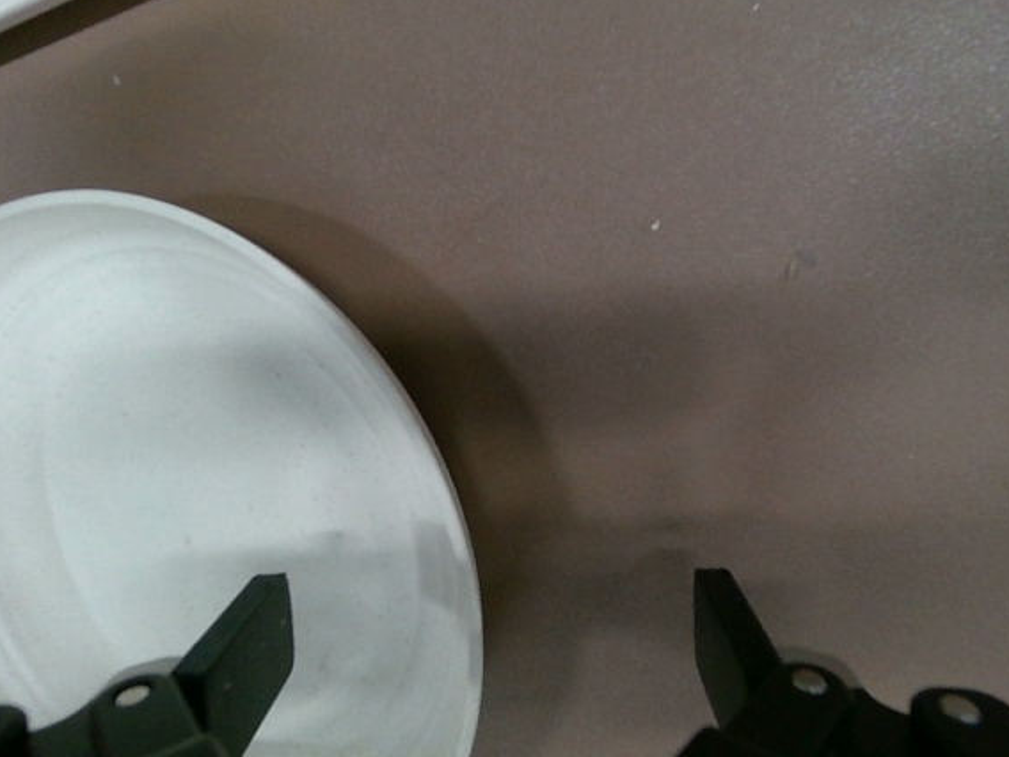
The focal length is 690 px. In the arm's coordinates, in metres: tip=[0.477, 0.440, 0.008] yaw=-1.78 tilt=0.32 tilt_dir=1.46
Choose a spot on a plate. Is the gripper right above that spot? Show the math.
Plate: pixel (185, 429)
Going straight down, the gripper lands at: (493, 583)
Offset right in the picture ≈ -0.091 m
Offset up in the picture ≈ 0.030 m
Picture right, in the arm's axes = (cos(yaw), sin(yaw)) = (cos(-1.78), sin(-1.78)) = (-0.208, -0.978)
Picture up, in the arm's axes = (-sin(yaw), cos(yaw)) = (0.978, -0.208)
Move = offset right × picture right + offset up × picture up = -0.091 × (-0.208, -0.978) + 0.030 × (0.978, -0.208) = (0.048, 0.083) m
Target = tip + move = (0.477, 0.440) + (0.048, 0.083) = (0.525, 0.523) m
Distance to move = √(0.048² + 0.083²) = 0.096 m
Lined up (within 0.02 m)? 0.096 ≥ 0.02, so no
